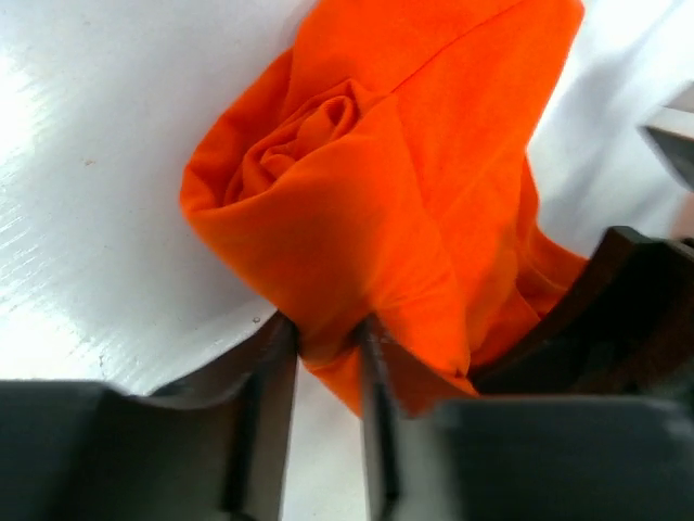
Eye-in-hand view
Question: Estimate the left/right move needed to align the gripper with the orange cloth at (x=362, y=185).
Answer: Right by 0.010 m.

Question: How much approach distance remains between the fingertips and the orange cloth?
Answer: 0.008 m.

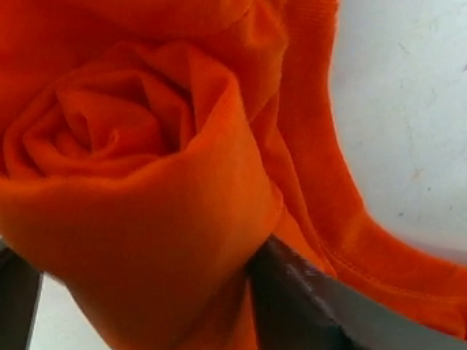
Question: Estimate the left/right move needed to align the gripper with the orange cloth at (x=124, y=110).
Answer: Left by 0.004 m.

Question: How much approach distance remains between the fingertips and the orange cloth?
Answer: 0.010 m.

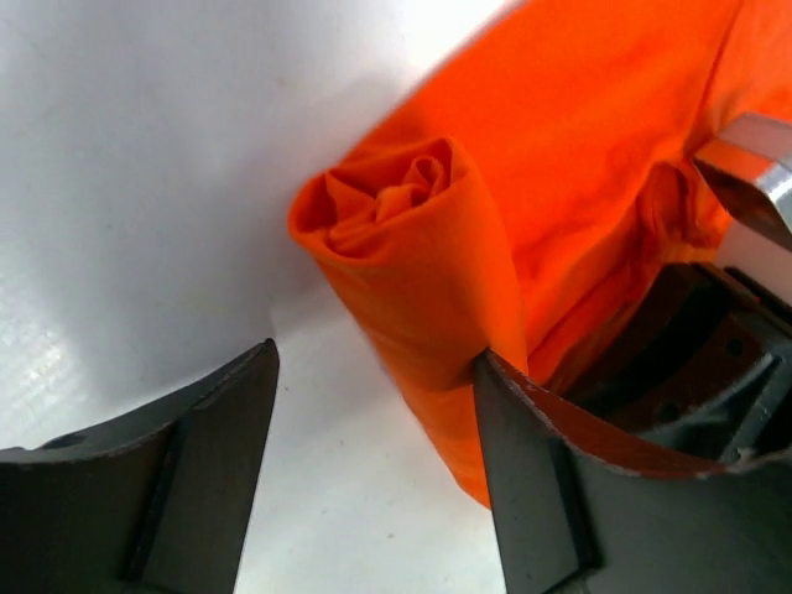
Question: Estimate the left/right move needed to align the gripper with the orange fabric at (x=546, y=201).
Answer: Right by 0.064 m.

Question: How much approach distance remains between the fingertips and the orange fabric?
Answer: 0.068 m.

